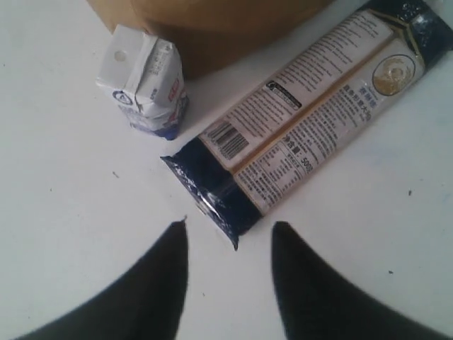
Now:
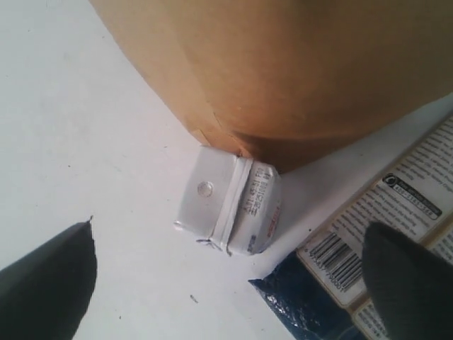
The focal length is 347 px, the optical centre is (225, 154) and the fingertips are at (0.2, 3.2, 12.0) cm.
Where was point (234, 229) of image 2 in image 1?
[140, 83]
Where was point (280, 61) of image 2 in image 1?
out of view
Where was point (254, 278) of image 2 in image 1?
[165, 155]
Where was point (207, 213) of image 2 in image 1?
[121, 73]
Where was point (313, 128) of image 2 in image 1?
[201, 13]
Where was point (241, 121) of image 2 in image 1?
[148, 3]
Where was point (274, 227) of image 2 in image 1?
[179, 108]
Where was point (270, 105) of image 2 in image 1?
out of view
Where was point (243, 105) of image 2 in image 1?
out of view
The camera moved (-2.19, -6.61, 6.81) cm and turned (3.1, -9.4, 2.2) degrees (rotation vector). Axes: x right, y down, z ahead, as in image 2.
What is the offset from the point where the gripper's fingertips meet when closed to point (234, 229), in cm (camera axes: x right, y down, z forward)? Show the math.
Match in image 1: (140, 83)
Lens distortion: small
With the camera's turn undone = (140, 83) rotated by (-3.1, 9.4, -2.2) degrees = (197, 106)
Disparity in y = 106 - 229 = -123 px
Pixels from centre = 106 - 154 = -48 px
Depth = (focal length · move down - pixels from centre · move ahead) / disparity = (347 · (-6.61) - (-48) · 6.81) / (-123) = (-2293.67 - (-326.88)) / (-123) = -1966.79 / (-123) = 16.0 cm
Right of the camera = (x - centre x) · depth / focal length = (234 - 225) · 16.0 / 347 = 0.4 cm
Down from the camera = (y - centre y) · depth / focal length = (229 - 154) · 16.0 / 347 = 3.5 cm
Offset = (right, down, depth) - fingertips = (0.4, 3.5, 16.0) - (0.2, 3.2, 12.0) = (0.2, 0.3, 4.0) cm
Between the fingers? no
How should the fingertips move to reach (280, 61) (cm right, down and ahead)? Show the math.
Match in image 1: out of view, so can't triangulate
Depth by eye ≈ 10.9 cm
Right of the camera = (x - centre x) · depth / focal length = (280 - 225) · 10.9 / 347 = 1.7 cm
Down from the camera = (y - centre y) · depth / focal length = (61 - 154) · 10.9 / 347 = -2.9 cm
Offset = (right, down, depth) - fingertips = (1.7, -2.9, 10.9) - (0.2, 3.2, 12.0) = (1.5, -6.1, -1.1) cm
Between the fingers? no
